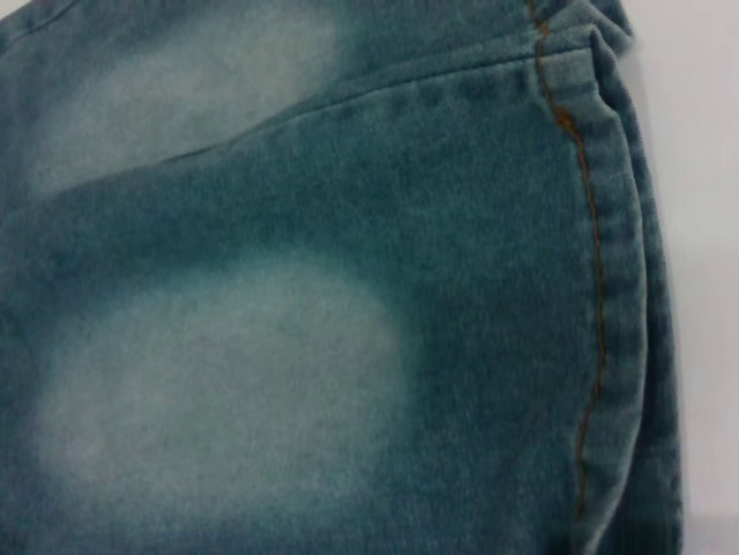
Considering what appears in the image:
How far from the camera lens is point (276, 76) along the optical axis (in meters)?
0.292

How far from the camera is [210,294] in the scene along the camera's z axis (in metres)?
0.278

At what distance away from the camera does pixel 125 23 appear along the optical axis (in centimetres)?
35.0

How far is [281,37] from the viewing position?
297mm

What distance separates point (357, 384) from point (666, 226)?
0.365 ft

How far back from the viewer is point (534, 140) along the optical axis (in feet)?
0.765

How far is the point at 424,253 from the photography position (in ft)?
0.789

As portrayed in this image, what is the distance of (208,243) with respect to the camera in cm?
28.0

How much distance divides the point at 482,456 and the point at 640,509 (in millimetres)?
47

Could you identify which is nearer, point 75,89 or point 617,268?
point 617,268

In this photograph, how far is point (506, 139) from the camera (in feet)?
0.778

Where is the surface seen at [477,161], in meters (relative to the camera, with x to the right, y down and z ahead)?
(0.034, -0.040, 0.240)

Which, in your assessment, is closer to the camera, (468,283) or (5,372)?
(468,283)

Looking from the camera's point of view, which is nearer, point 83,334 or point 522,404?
point 522,404

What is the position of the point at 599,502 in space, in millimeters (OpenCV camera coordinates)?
(63, 63, 201)

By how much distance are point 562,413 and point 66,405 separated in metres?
0.209

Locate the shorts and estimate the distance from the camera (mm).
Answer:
(601, 325), 211 mm

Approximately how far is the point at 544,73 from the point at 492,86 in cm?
1.7
